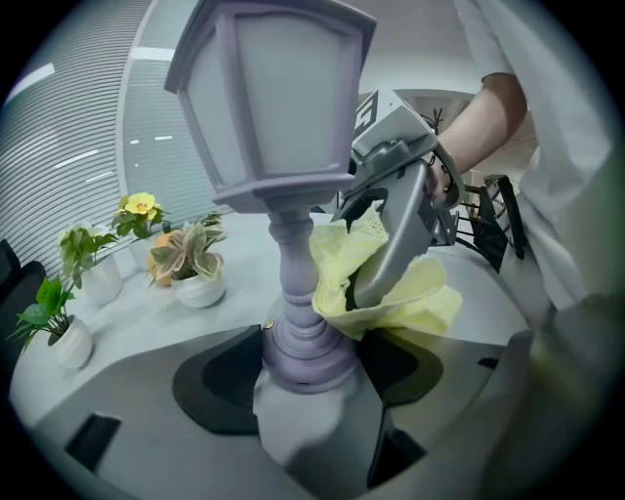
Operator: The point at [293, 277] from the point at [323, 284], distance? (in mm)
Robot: 16 millimetres.
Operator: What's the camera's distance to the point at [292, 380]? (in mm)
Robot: 66 millimetres.
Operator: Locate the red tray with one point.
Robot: No red tray visible.
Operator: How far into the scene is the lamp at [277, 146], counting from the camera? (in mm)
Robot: 38 millimetres.
